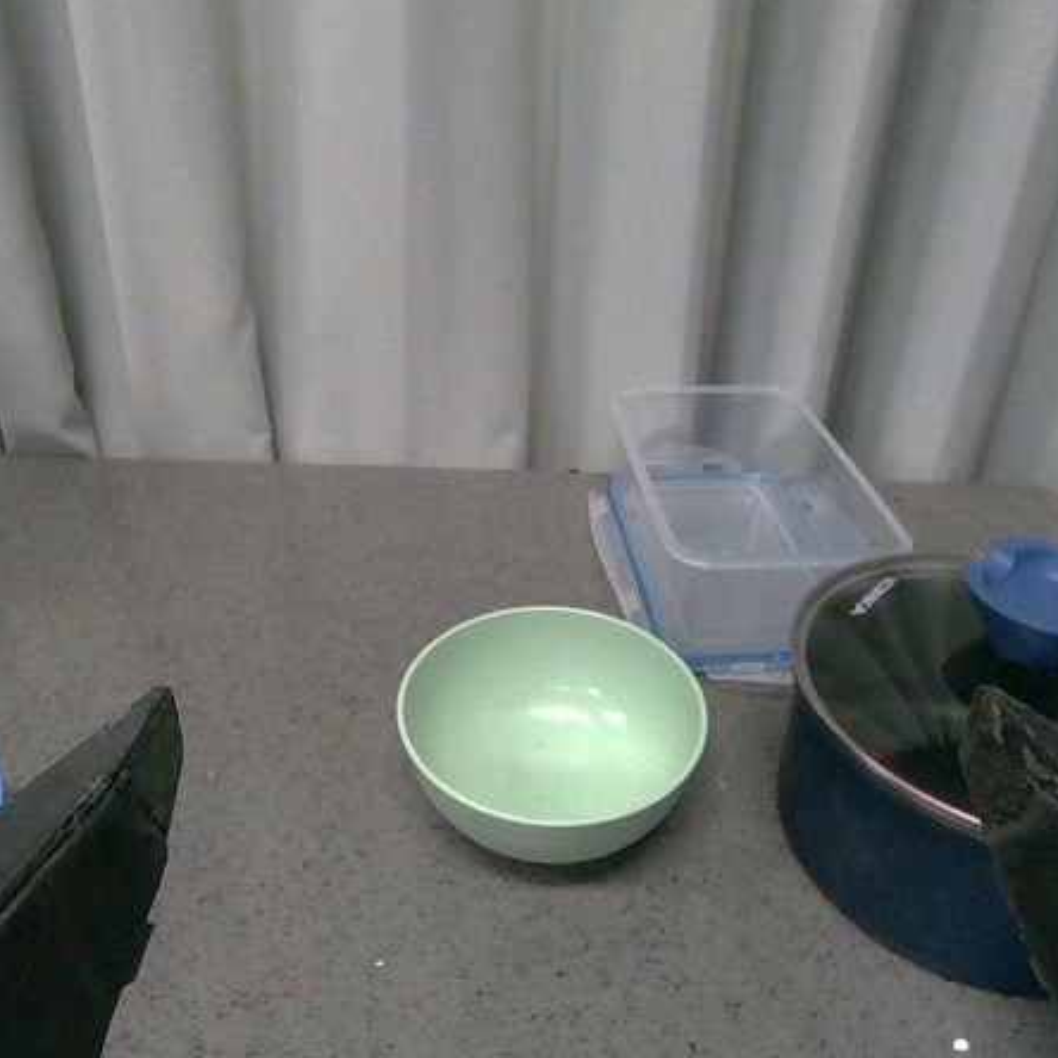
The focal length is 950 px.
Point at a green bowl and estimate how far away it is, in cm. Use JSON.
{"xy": [551, 723], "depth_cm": 46.1}
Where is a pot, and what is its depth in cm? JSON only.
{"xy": [899, 773], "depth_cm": 32.8}
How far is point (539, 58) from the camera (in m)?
0.576
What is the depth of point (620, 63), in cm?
56.6
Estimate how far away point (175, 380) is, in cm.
67.2
